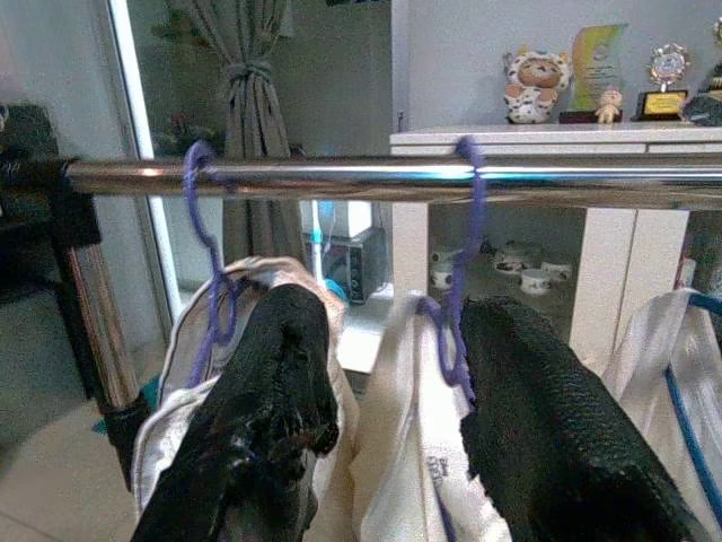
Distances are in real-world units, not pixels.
How far is pixel (262, 88) located from pixel (704, 268)? Reply in plain English. Going straight from pixel (262, 88) to pixel (704, 268) covers 1.058 metres.
When you look at this picture and think about how far things are from the camera, which would you say is nearer, pixel (292, 293) or pixel (288, 419)? Reply in plain English. Looking at pixel (292, 293) and pixel (288, 419), what sits nearer the lens is pixel (288, 419).
How far from the camera would you say pixel (704, 268) is? Reply in plain English. Pixel (704, 268) sits 0.759 metres from the camera.
Please estimate how far pixel (442, 369) lies from pixel (292, 293). Reply in plain English. A string stretched from pixel (442, 369) to pixel (292, 293) would measure 0.198 metres.
How far into the scene is pixel (624, 62), counting from the camera? Reply in plain English. Along the camera's viewing axis, pixel (624, 62) is 1.043 metres out.
Quick check: how far is pixel (624, 62) from pixel (450, 363)? Reply in plain English. Measured point to point, pixel (624, 62) and pixel (450, 363) are 1.074 metres apart.
